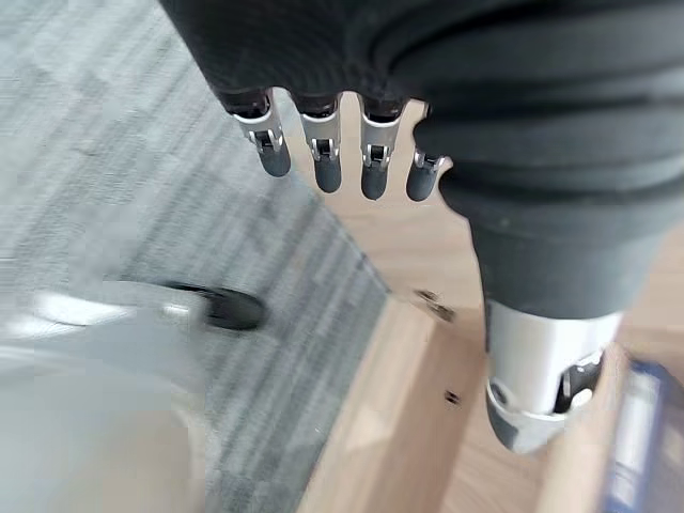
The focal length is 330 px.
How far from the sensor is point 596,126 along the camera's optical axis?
45 mm

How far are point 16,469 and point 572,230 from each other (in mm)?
285

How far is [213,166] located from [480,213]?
0.64 metres

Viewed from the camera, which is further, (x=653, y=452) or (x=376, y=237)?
(x=376, y=237)

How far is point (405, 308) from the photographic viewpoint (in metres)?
0.76

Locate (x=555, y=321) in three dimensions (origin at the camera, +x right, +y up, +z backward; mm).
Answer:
(39, -9, -64)

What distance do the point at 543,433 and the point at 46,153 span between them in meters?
0.67

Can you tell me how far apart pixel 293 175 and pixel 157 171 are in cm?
23.2

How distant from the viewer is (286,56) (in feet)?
0.23

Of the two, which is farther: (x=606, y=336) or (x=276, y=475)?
(x=276, y=475)

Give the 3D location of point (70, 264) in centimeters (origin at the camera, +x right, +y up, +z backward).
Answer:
(-41.7, 1.3, -49.4)

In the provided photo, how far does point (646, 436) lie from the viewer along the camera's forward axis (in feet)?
1.40

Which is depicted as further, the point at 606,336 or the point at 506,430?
the point at 506,430

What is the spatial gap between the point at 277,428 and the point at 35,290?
1.490ft

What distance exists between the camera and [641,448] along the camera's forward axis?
42.4 cm

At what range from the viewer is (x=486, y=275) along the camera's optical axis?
70mm

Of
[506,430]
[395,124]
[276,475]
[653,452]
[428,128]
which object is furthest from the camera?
[276,475]

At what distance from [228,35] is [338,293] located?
2.251ft

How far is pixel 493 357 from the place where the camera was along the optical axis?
81 millimetres

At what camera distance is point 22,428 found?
0.20m

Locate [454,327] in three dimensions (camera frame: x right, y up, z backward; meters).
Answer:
(0.235, -0.122, -0.747)

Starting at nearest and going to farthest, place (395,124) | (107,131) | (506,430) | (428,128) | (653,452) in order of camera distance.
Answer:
(428,128), (506,430), (395,124), (653,452), (107,131)

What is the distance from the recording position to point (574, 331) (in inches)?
2.51
